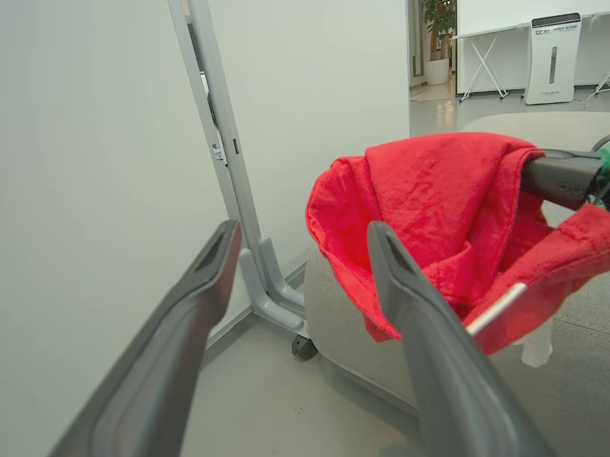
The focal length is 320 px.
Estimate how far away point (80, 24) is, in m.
0.451
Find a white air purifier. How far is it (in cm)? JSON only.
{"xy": [555, 30], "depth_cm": 227.1}
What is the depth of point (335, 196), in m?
0.204
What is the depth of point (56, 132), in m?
0.452
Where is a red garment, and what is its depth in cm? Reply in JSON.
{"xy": [431, 183], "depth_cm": 18.4}
